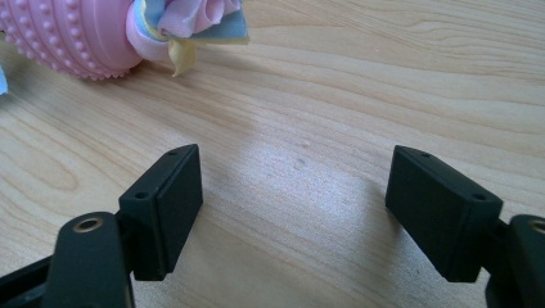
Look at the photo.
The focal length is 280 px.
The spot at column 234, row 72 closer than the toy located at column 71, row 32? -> No.
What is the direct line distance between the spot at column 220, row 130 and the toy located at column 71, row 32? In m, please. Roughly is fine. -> Around 0.06 m.
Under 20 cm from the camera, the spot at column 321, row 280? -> Yes.
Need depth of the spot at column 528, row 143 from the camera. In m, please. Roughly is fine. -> Maybe 0.12 m.
